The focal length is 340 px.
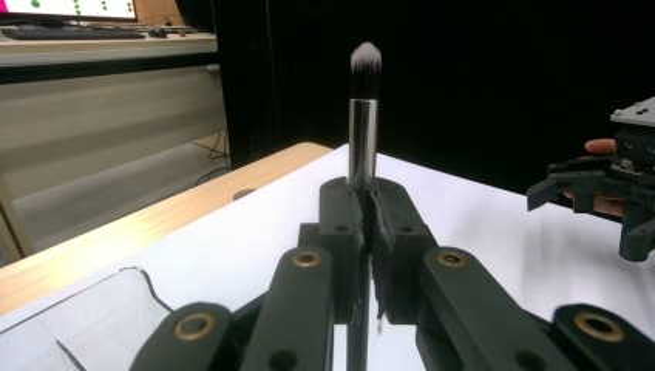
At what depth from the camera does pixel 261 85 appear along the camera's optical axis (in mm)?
1433

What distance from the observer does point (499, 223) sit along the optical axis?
0.458 meters

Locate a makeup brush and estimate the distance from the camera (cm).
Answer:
(363, 116), 9.4 cm

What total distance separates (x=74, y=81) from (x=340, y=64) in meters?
0.972

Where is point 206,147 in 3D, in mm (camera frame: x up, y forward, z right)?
(243, 2122, -771)

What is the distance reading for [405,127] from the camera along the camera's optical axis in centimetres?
126.3

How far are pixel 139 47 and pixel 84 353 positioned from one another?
55.87 inches

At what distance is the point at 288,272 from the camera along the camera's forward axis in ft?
0.218

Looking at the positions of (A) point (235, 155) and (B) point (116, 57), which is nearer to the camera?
(B) point (116, 57)

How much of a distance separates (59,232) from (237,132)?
0.821 metres

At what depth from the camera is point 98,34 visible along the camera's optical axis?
130.8 cm

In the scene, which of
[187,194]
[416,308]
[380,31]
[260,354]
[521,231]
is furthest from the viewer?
[380,31]

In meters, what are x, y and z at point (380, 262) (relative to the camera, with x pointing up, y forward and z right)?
(-0.019, 0.086, 0.014)

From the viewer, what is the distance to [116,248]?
0.381 metres

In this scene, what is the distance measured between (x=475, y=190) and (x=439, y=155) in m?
0.723

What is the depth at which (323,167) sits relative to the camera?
571 millimetres

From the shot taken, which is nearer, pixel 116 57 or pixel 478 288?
pixel 478 288

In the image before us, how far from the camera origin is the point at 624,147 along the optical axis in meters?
0.327
